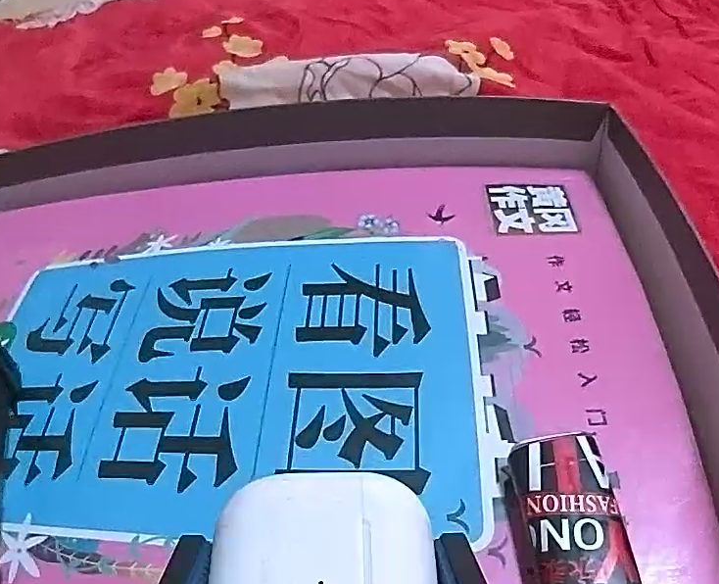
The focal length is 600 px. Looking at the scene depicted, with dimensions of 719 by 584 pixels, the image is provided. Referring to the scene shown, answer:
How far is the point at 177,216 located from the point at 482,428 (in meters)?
0.152

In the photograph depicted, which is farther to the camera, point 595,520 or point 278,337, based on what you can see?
point 278,337

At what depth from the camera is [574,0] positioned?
0.445m

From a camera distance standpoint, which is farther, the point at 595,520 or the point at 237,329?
the point at 237,329

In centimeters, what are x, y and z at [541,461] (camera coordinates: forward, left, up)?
(13.2, -4.3, -3.8)

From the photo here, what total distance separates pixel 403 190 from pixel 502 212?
4.0 cm

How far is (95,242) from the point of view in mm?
232

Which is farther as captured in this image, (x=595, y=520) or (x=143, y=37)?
(x=143, y=37)

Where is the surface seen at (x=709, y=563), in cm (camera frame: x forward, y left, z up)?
(11.4, -8.4, -5.9)

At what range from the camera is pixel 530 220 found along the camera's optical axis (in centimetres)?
21.6

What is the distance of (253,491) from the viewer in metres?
0.115

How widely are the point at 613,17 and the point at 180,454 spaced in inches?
17.52

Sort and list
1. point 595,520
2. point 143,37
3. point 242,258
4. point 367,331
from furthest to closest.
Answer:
point 143,37
point 242,258
point 367,331
point 595,520

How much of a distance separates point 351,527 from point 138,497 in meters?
0.067

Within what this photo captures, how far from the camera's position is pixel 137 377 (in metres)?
0.174

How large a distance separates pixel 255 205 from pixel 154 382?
3.60 inches

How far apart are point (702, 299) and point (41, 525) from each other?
0.193m

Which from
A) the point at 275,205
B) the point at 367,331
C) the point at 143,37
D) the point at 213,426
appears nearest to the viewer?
the point at 213,426

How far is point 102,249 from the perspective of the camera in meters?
0.228

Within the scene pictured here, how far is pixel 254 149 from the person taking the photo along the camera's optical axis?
0.815 feet

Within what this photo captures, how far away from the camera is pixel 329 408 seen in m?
0.161

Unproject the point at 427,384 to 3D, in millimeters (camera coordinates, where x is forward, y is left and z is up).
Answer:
(165, -19, -25)

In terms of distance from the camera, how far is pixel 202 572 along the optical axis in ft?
0.335
